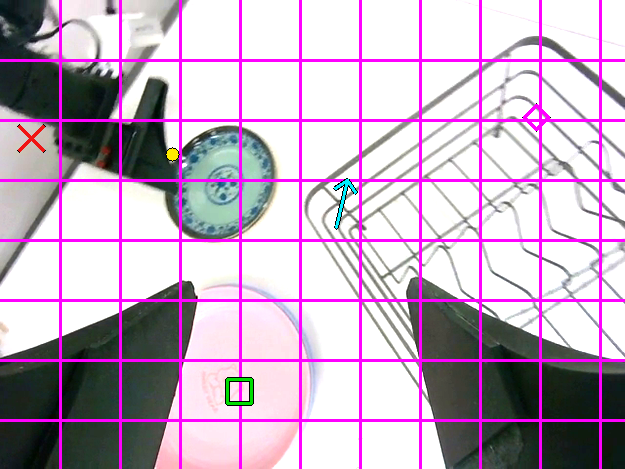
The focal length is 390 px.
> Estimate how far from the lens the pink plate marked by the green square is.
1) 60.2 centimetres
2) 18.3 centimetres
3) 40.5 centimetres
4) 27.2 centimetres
3
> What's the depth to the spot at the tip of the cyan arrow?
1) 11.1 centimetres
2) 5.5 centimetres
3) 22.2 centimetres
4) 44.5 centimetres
4
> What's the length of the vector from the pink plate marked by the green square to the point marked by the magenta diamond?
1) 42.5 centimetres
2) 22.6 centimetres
1
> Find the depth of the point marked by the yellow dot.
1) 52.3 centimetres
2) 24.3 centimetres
1
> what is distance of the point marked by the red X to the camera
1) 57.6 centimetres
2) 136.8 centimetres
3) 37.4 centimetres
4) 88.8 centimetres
1
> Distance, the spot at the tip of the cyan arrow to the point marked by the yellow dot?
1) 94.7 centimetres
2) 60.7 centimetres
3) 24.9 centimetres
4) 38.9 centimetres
3
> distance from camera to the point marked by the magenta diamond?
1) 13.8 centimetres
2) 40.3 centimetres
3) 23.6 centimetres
2
